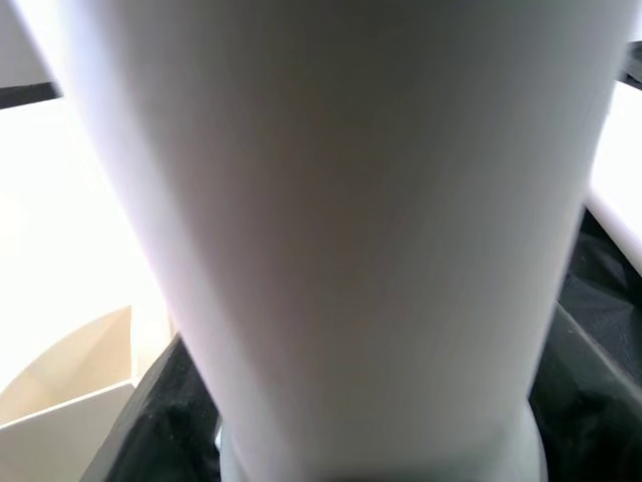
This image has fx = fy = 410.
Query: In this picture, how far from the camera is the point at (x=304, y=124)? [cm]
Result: 4.4 centimetres
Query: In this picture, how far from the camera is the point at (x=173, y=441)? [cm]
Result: 6.5 centimetres
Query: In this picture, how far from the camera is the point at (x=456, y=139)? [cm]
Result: 4.6 centimetres
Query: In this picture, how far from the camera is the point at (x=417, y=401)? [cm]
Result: 6.4 centimetres
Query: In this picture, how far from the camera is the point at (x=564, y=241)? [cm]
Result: 6.5 centimetres
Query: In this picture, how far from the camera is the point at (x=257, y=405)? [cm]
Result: 6.6 centimetres
